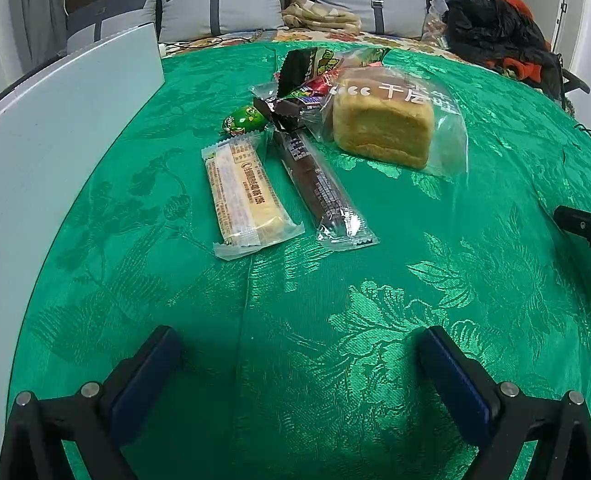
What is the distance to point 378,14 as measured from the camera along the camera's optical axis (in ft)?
3.041

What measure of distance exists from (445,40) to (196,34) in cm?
111.0

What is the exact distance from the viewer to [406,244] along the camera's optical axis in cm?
14.5

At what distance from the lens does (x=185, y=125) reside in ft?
0.781

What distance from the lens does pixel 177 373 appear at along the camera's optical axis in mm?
103

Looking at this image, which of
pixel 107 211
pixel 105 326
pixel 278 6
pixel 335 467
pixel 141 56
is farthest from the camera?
pixel 278 6

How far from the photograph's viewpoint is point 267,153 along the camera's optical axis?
7.77 inches

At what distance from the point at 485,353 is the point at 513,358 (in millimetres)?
19

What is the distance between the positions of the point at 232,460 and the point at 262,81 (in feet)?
1.169

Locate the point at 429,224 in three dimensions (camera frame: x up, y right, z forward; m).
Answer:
(0.010, 0.079, 0.154)

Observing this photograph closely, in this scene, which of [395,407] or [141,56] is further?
[141,56]

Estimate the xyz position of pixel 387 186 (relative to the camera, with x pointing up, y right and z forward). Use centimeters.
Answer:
(3.5, 6.0, 17.5)

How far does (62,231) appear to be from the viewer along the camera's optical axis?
15.6cm

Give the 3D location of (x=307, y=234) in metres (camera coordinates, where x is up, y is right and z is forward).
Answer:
(0.003, 0.006, 0.148)

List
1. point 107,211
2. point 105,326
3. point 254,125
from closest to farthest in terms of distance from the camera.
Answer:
point 105,326 < point 107,211 < point 254,125

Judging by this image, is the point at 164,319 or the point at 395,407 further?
the point at 164,319

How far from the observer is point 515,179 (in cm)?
18.9

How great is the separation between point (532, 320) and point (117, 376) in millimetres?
193

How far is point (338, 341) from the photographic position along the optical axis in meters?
0.113

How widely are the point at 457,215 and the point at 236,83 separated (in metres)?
0.290

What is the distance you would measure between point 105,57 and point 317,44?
1.318ft

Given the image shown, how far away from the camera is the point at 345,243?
142mm
